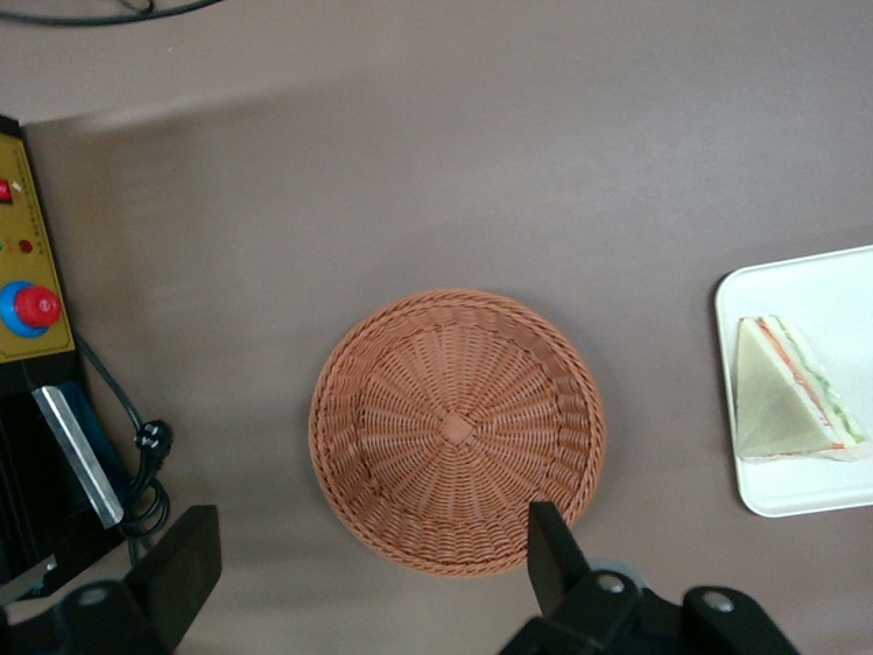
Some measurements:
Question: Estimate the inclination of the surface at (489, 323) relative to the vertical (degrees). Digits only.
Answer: 37

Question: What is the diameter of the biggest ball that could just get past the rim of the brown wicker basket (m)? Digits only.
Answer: 0.275

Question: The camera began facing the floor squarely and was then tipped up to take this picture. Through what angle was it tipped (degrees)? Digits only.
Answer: 7

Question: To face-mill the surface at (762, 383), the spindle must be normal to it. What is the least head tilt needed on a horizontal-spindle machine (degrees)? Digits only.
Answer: 12

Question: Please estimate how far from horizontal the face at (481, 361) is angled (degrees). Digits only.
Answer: 3

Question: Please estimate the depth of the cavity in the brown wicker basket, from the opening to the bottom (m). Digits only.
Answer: 0.045

